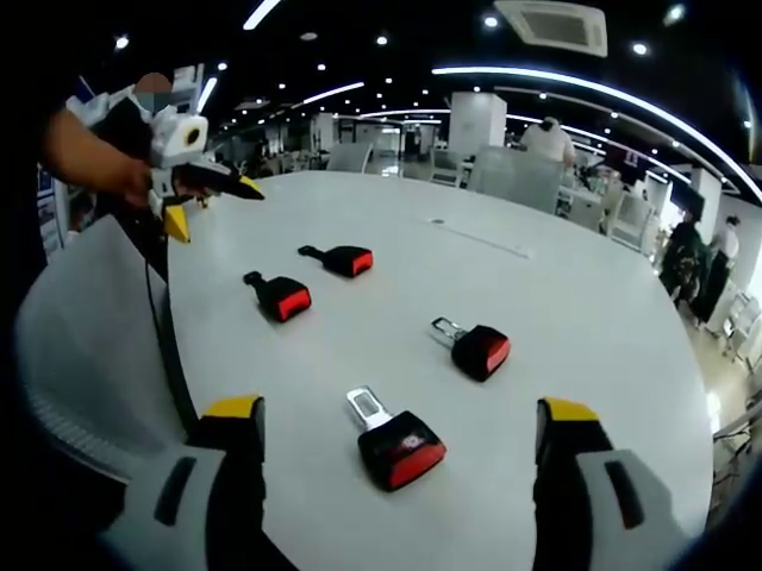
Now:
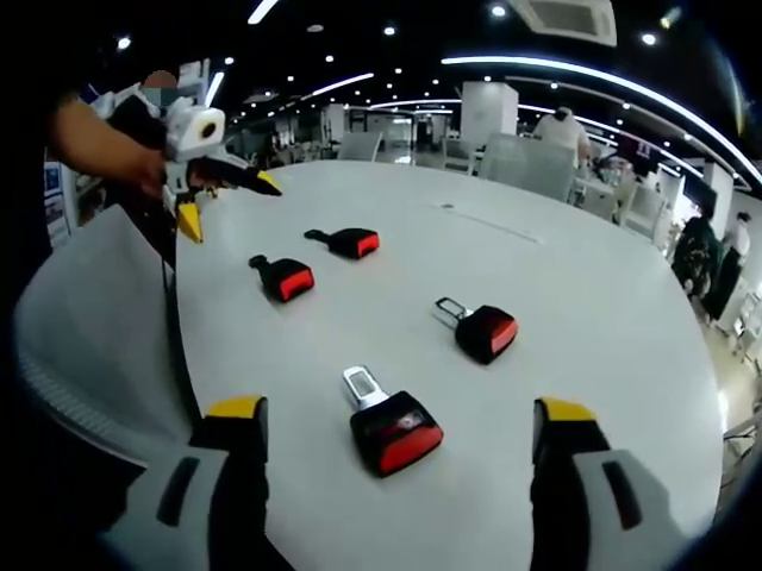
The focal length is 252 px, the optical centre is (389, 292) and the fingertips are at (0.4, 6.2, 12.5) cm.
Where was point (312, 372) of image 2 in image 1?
[311, 392]
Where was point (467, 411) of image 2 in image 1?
[465, 427]
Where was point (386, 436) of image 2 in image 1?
[395, 454]
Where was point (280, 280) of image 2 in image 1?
[278, 299]
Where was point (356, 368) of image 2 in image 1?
[359, 390]
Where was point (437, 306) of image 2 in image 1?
[433, 326]
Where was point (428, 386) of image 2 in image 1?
[427, 404]
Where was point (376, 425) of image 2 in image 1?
[384, 444]
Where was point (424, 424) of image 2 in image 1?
[428, 441]
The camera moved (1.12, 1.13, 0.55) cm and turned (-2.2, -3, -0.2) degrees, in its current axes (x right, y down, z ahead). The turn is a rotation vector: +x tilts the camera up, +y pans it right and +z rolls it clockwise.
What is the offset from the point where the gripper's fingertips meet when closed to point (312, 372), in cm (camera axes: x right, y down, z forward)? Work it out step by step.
Match in image 1: (311, 392)
Lens distortion: too large to triangulate
Estimated depth ≈ 20.1 cm
Right of the camera ≈ -6.6 cm
Down from the camera ≈ 6.9 cm
Offset = (right, down, depth) − fingertips = (-6.6, 6.9, 20.1) − (0.4, 6.2, 12.5) = (-7.0, 0.7, 7.6) cm
Would the fingertips close on that exact spot? no
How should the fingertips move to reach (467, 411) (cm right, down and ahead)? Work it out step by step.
Match in image 1: (465, 427)
Lens distortion: too large to triangulate
Estimated depth ≈ 17.2 cm
Right of the camera ≈ 6.0 cm
Down from the camera ≈ 9.2 cm
Offset = (right, down, depth) − fingertips = (6.0, 9.2, 17.2) − (0.4, 6.2, 12.5) = (5.6, 3.0, 4.7) cm
Would the fingertips close on that exact spot? no
